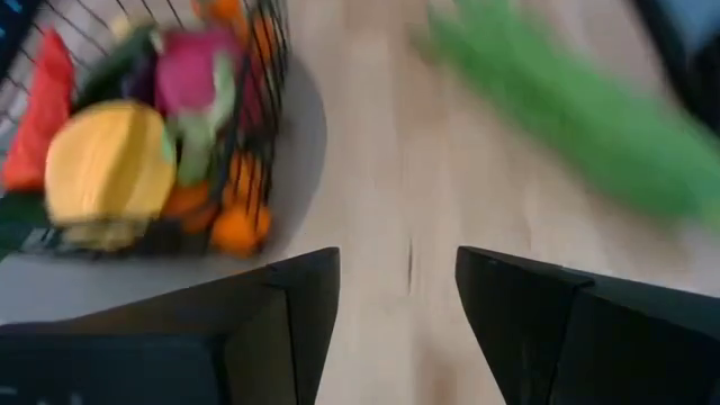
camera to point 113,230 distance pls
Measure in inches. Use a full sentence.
The camera is separated from point 113,230 by 8.9 inches.
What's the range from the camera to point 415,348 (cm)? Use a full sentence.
Along the camera's viewing axis, point 415,348 is 25.4 centimetres out.
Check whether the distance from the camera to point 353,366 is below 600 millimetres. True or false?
True.
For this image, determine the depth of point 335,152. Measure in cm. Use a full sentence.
The camera sees point 335,152 at a depth of 33.9 centimetres.
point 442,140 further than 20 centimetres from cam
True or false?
True.
